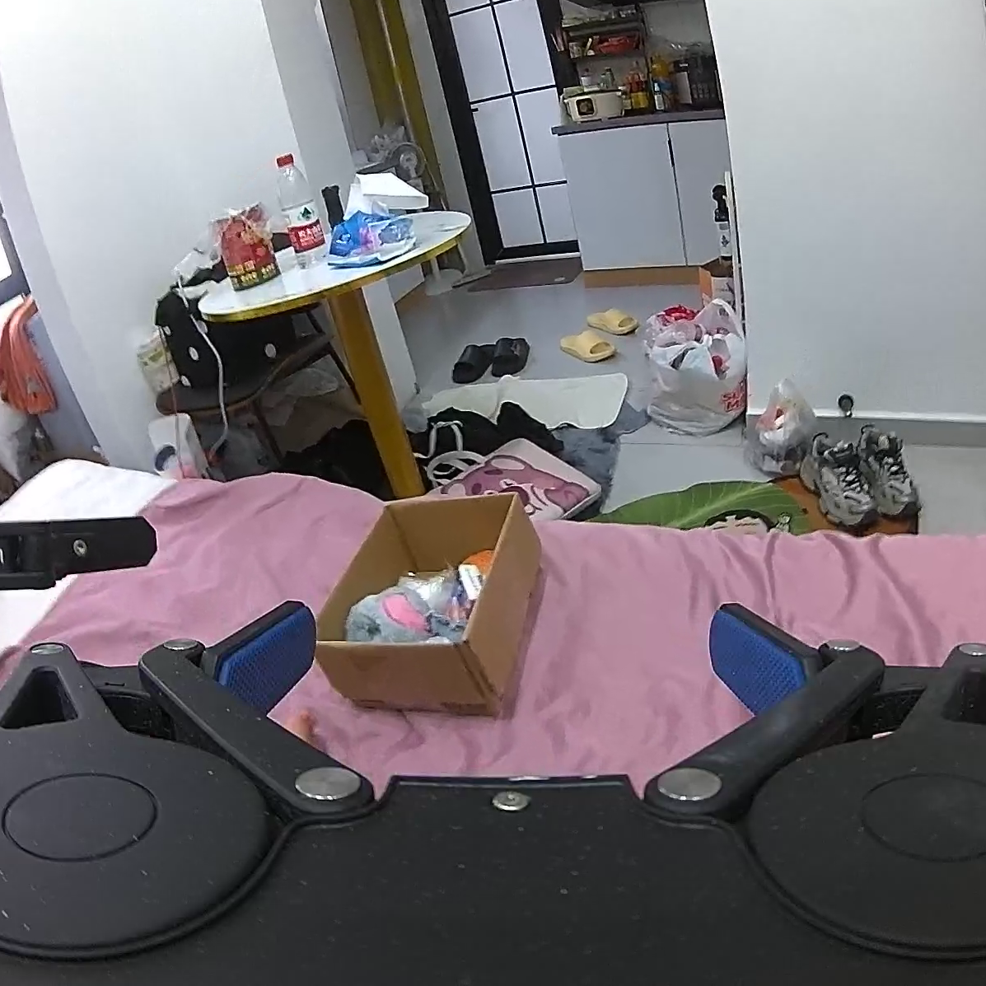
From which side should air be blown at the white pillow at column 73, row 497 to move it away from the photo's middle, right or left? right
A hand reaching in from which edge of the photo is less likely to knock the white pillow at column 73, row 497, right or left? right
